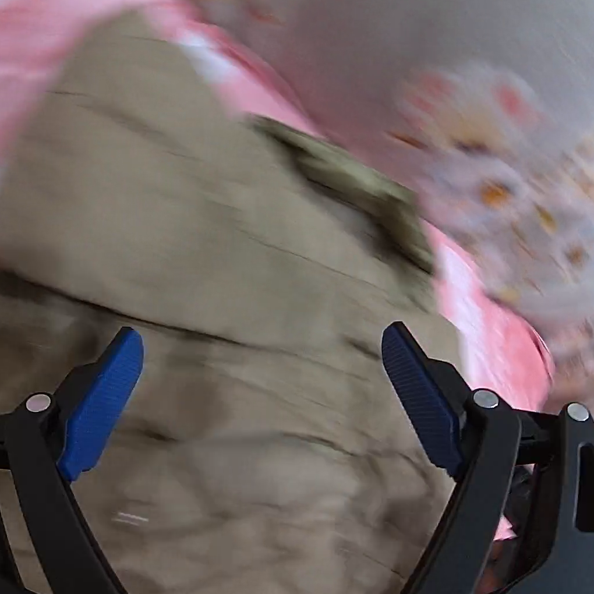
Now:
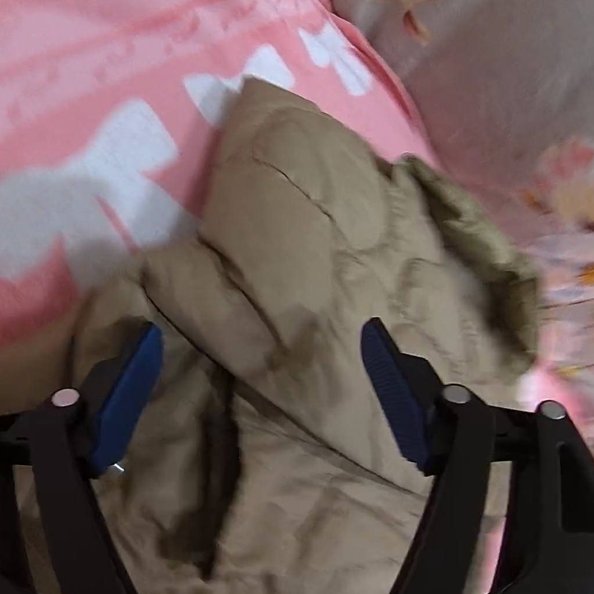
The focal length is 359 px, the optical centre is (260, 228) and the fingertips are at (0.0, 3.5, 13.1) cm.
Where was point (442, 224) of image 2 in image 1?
[310, 171]
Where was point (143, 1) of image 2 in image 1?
[38, 42]
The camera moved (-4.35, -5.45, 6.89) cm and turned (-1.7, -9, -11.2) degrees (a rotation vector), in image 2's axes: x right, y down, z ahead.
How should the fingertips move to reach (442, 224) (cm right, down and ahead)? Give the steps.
In image 1: (310, 171)
Lens distortion: too large to triangulate
Estimated depth ≈ 28.2 cm
Right of the camera ≈ 15.8 cm
Down from the camera ≈ -0.4 cm
From the fingertips = (right, down, depth) − fingertips = (15.8, -0.4, 28.2) − (0.0, 3.5, 13.1) = (15.8, -3.9, 15.1) cm
Between the fingers? no
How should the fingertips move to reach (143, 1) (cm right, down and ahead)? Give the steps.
In image 1: (38, 42)
Lens distortion: too large to triangulate
Estimated depth ≈ 20.2 cm
Right of the camera ≈ -8.1 cm
Down from the camera ≈ -15.7 cm
From the fingertips = (right, down, depth) − fingertips = (-8.1, -15.7, 20.2) − (0.0, 3.5, 13.1) = (-8.1, -19.2, 7.1) cm
Between the fingers? no
